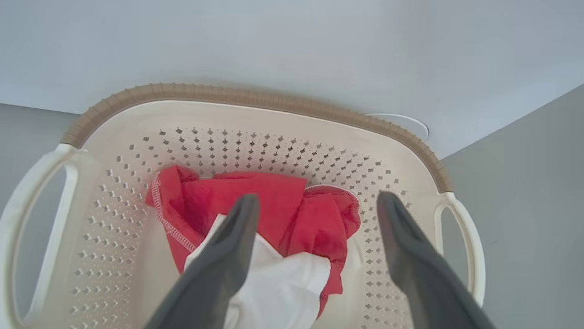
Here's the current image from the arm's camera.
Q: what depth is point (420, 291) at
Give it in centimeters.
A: 6.7
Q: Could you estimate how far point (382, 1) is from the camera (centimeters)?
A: 17.9
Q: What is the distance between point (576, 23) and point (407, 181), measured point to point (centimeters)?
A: 15.9
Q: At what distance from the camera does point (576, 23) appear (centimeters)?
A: 17.4
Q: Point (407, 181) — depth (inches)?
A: 10.2
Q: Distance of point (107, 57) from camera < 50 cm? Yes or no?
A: Yes
